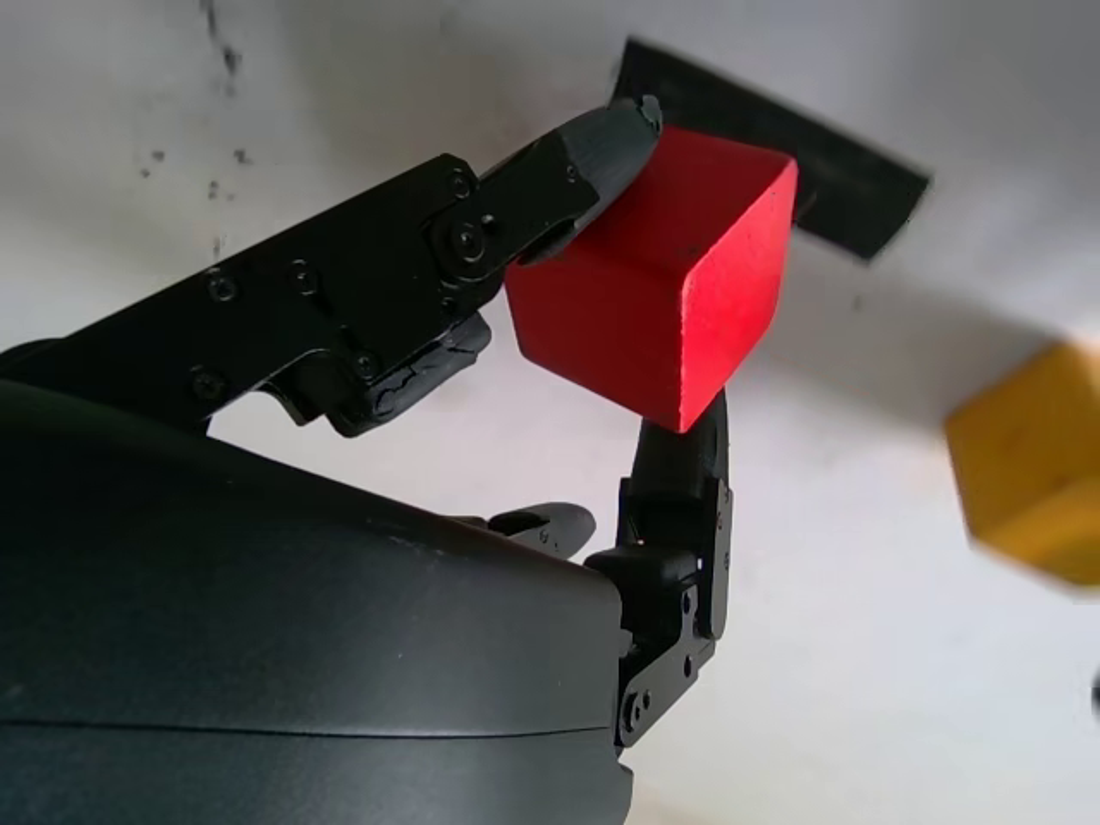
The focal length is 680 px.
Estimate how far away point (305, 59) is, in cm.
18.3
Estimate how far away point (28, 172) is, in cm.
22.9
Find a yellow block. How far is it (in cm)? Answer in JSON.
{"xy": [1021, 439], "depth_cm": 19.1}
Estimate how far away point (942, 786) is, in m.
0.416
